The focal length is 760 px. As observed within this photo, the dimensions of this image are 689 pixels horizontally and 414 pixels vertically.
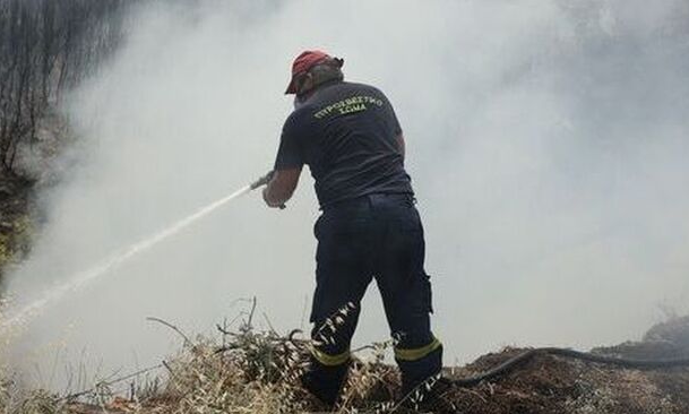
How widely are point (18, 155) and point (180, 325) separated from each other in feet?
17.5

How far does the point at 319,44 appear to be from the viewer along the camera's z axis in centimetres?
1446

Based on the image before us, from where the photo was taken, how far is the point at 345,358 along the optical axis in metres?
3.23

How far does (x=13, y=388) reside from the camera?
2.91 meters

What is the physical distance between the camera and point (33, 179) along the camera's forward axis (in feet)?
43.7

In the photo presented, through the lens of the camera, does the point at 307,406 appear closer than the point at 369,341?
Yes

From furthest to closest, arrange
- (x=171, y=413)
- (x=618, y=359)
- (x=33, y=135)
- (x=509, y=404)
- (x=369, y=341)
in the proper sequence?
(x=33, y=135), (x=369, y=341), (x=618, y=359), (x=509, y=404), (x=171, y=413)

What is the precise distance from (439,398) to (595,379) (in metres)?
1.40

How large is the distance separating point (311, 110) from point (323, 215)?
1.53ft

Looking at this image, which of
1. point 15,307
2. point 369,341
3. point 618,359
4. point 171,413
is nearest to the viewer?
point 171,413

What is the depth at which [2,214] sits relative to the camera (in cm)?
1257

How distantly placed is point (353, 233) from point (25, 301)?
8.35 meters

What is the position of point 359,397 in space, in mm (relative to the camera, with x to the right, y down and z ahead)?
(64, 854, 3430)

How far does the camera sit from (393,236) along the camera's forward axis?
315 centimetres

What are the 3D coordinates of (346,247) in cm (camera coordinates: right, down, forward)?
(1, 17, 316)

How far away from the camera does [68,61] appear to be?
16678 mm

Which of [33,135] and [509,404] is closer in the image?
[509,404]

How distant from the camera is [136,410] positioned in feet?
8.98

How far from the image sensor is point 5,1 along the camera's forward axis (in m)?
17.9

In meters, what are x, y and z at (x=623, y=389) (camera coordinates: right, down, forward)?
(1.52, 0.99, 4.23)

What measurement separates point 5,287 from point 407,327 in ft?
31.8

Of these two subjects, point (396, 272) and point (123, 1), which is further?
point (123, 1)

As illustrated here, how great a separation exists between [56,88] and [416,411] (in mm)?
14791
